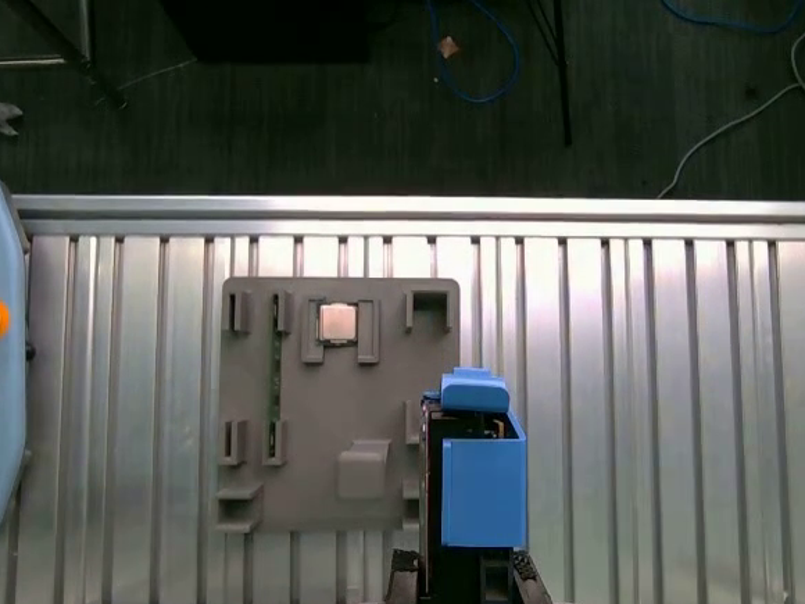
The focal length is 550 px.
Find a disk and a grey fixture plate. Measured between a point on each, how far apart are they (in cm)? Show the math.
Disk: at (337, 324), depth: about 46.5 cm
Grey fixture plate: at (340, 403), depth: about 46.9 cm
Difference across the image: about 6.7 cm
Depth difference = 46.9 - 46.5 = 0.4 cm
Total distance = sqrt(difference across the image^2 + depth difference^2) = sqrt(6.7^2 + 0.4^2) = 6.7 cm
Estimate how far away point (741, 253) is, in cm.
50.2
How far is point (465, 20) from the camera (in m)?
1.352
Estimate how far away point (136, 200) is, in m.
0.480
